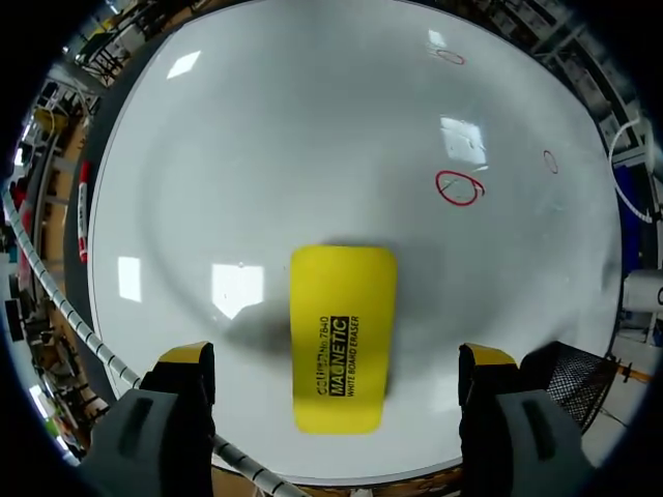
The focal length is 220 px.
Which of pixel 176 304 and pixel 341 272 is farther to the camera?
pixel 176 304

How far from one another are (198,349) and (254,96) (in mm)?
168

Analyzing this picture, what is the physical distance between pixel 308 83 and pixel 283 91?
0.064 feet

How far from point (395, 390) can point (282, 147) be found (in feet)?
0.581

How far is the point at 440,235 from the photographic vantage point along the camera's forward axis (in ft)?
0.412

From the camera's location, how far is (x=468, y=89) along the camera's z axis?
129 millimetres

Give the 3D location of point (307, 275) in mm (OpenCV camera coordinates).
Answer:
(-14, 10, 99)

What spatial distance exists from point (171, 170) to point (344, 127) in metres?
0.132

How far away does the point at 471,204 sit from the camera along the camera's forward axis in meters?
0.127

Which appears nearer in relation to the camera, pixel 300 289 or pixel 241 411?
pixel 300 289

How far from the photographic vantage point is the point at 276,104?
12.5 cm

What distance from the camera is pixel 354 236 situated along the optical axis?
0.125 m

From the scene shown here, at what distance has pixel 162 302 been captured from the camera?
0.121 m

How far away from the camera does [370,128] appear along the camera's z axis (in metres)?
0.126

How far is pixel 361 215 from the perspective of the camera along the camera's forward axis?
0.125 m

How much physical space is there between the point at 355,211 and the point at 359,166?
2.9 centimetres

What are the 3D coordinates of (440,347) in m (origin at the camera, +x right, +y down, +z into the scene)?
(0.069, 0.063, 0.125)

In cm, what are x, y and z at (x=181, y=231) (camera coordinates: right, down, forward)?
(-10.6, -1.5, 12.2)

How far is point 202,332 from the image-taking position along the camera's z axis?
0.121 m

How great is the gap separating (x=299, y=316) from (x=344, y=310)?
2.1cm

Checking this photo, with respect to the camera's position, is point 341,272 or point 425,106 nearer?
point 341,272
